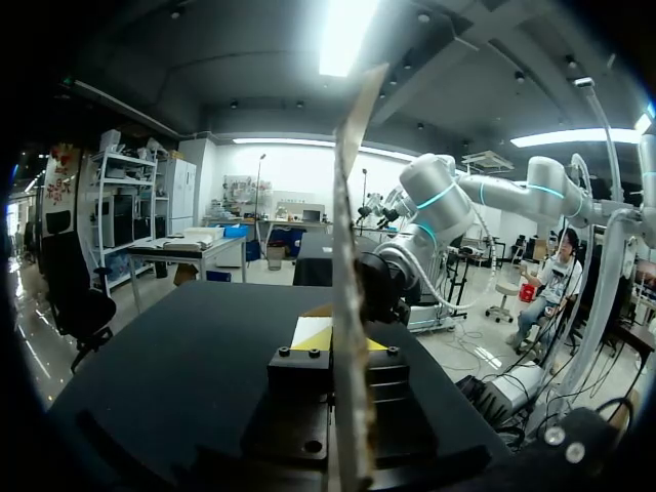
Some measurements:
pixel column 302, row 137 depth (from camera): 389.4 centimetres
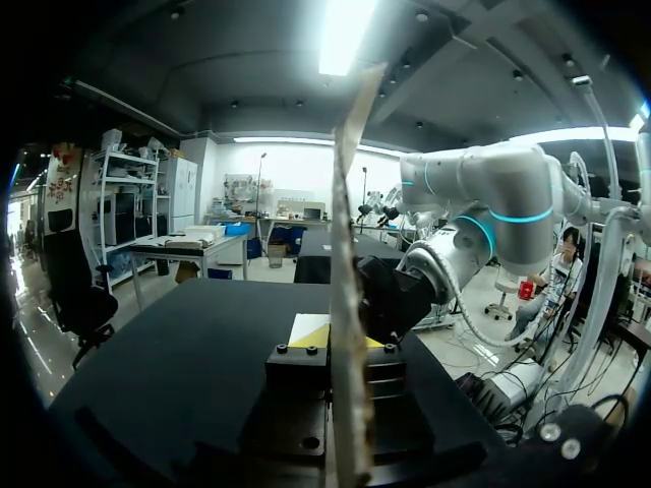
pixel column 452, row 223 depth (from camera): 31.7 centimetres
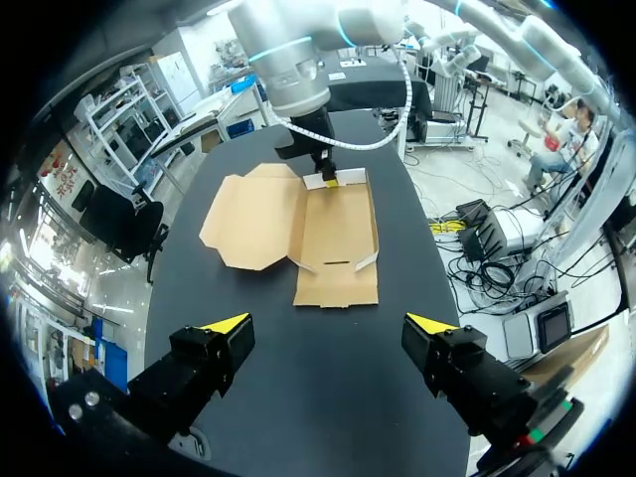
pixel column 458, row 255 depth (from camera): 100.2 centimetres
